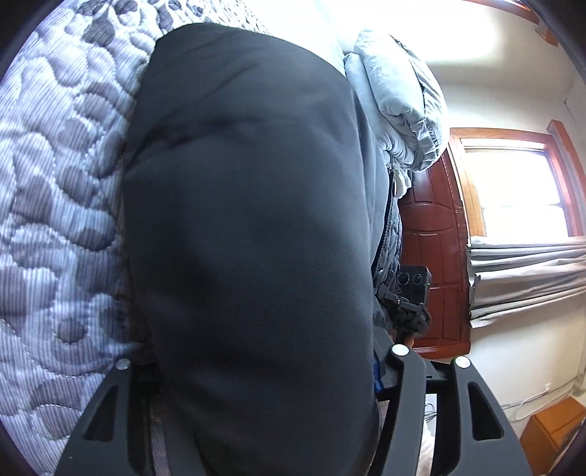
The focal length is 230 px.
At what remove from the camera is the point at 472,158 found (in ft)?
4.154

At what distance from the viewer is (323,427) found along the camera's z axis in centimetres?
5.0

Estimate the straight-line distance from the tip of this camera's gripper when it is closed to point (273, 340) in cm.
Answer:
7.6

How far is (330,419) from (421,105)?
106.7 cm

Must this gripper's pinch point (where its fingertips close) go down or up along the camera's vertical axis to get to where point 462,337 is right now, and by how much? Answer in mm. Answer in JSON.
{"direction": "down", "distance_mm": 492}

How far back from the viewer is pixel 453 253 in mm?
1151

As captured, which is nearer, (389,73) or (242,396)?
(242,396)

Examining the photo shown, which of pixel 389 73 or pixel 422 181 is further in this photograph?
pixel 422 181

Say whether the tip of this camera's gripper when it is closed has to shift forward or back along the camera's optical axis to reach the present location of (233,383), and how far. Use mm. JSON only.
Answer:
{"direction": "back", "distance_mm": 78}

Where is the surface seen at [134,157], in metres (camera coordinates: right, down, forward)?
(-0.057, -0.034, 0.061)

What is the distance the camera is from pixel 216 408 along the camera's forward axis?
0.166 ft

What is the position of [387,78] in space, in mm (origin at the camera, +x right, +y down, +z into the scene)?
(388, -703, 654)

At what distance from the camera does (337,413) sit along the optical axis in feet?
0.170

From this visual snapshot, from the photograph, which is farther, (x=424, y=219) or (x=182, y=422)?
(x=424, y=219)

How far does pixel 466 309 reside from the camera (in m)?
1.033

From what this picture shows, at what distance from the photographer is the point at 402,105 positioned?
0.648 meters

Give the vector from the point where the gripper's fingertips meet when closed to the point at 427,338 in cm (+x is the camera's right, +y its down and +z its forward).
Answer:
(81.6, 49.8, 96.9)

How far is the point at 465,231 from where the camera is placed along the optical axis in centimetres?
115.6

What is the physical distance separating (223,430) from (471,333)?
5.182 ft

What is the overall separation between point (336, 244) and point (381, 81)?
96.8 cm

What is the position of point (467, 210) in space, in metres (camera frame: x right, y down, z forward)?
(1.229, -0.279, 1.208)

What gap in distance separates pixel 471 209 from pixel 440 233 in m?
0.379

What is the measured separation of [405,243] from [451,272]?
1.187ft

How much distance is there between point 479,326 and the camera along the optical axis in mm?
892

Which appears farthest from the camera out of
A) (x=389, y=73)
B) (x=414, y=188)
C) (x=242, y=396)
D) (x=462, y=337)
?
(x=414, y=188)

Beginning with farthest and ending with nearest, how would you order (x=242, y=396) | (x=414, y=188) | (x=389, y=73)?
(x=414, y=188), (x=389, y=73), (x=242, y=396)

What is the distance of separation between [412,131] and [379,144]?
19.4 centimetres
